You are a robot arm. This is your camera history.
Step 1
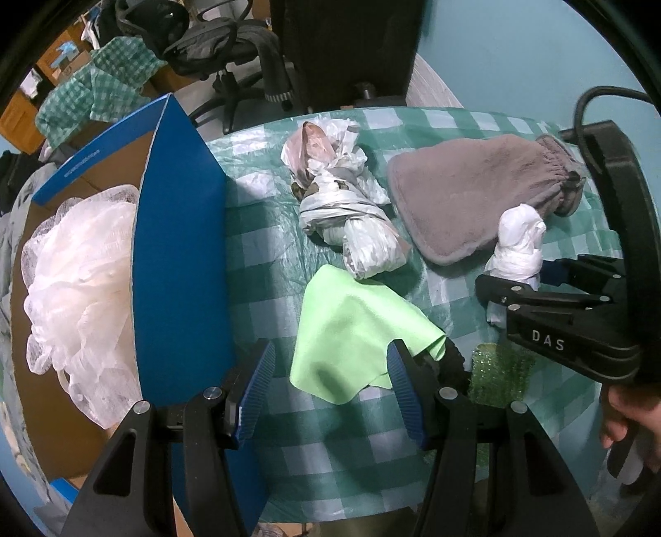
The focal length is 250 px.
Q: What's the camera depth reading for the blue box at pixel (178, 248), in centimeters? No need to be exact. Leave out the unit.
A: 12
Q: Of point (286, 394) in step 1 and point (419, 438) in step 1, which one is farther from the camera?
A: point (286, 394) in step 1
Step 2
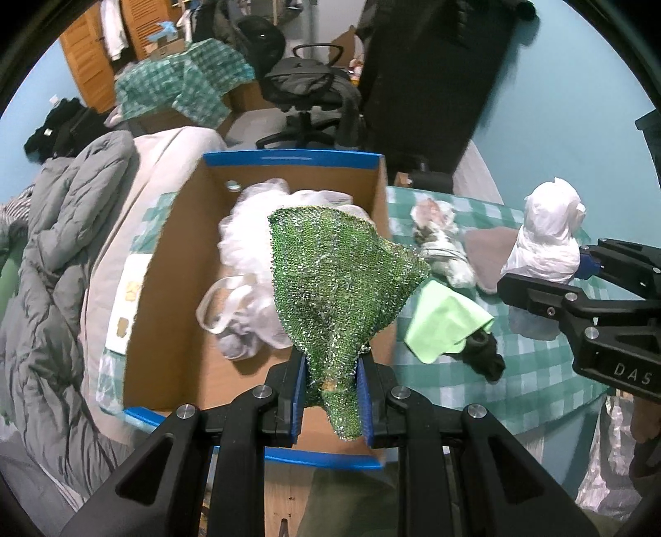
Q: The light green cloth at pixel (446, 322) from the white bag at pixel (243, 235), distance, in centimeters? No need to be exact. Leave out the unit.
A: 24
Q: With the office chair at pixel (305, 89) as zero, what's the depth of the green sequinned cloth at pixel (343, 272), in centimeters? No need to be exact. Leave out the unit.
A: -76
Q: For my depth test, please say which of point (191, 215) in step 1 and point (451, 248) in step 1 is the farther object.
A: point (451, 248) in step 1
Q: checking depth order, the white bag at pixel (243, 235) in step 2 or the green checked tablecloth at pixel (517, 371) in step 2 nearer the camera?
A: white bag
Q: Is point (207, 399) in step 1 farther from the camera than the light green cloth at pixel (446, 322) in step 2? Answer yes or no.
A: No.
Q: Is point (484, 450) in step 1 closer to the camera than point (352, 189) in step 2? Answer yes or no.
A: Yes.
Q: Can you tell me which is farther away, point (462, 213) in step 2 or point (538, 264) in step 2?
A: point (462, 213) in step 2
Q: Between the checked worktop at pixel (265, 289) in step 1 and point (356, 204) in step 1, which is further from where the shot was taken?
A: checked worktop at pixel (265, 289) in step 1
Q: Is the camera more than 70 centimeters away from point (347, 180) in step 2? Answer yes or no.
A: No.
